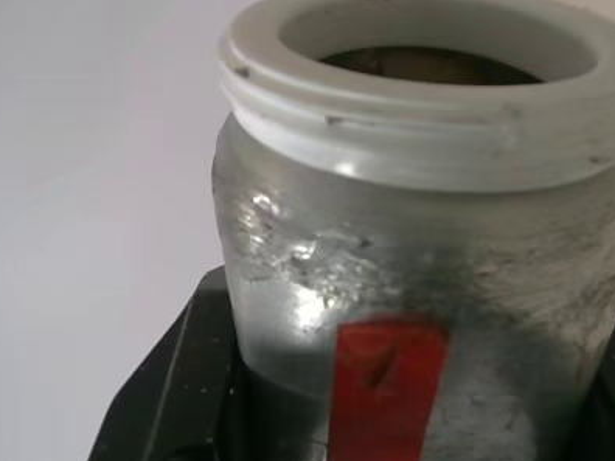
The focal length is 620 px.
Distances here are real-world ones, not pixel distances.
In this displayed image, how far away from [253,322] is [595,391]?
0.039 m

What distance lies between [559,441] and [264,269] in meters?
0.039

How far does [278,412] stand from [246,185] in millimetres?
25

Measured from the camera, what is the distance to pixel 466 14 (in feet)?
0.215

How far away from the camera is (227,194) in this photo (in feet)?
0.201

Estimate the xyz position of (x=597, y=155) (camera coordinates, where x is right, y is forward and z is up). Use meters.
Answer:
(0.026, 0.054, 0.007)

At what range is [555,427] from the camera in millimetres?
65

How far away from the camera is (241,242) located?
6.1 cm

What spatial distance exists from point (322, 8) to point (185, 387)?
0.139 ft

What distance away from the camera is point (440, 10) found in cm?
6.6

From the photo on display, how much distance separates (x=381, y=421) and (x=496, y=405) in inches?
0.46

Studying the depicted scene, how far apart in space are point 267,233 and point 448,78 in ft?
0.092

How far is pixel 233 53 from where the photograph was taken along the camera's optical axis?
0.058 meters

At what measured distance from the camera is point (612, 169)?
57mm

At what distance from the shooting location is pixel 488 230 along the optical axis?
0.053 metres

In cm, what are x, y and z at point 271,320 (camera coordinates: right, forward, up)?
(-0.4, 6.2, -0.9)

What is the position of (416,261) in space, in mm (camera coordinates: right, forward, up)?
(10, 54, -3)

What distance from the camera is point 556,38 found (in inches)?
2.46
